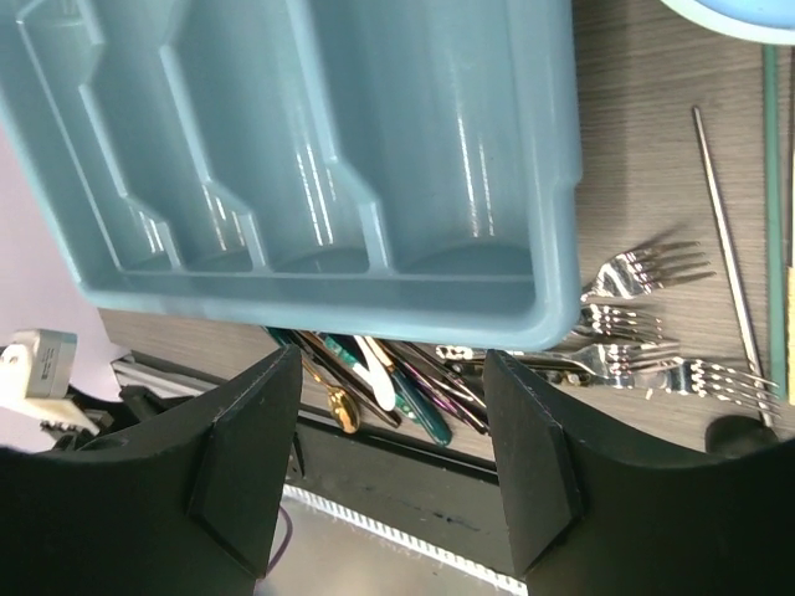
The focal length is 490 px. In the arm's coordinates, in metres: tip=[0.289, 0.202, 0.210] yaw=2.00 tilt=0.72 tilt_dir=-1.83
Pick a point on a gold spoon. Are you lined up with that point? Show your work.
Gold spoon: at (343, 409)
Spot straight below the gripper: (573, 216)
Gap right in the image: about -0.184 m
Gap up in the image: about -0.219 m
Image right, in the arm's axes = (cos(yaw), sin(yaw)) = (cos(2.00), sin(2.00)) = (-0.416, 0.909)
Image up, in the arm's axes = (-sin(yaw), cos(yaw)) = (-0.909, -0.416)
Move = gap right * image right + gap up * image up = -0.184 * (-0.416, 0.909) + (-0.219) * (-0.909, -0.416) = (0.276, -0.076) m
New position = tip + move = (0.289, 0.202) + (0.276, -0.076) = (0.565, 0.126) m
Distance to move = sqrt(0.276^2 + (-0.076)^2) = 0.286 m
Lined up (within 0.02 m)? 0.286 >= 0.02, so no
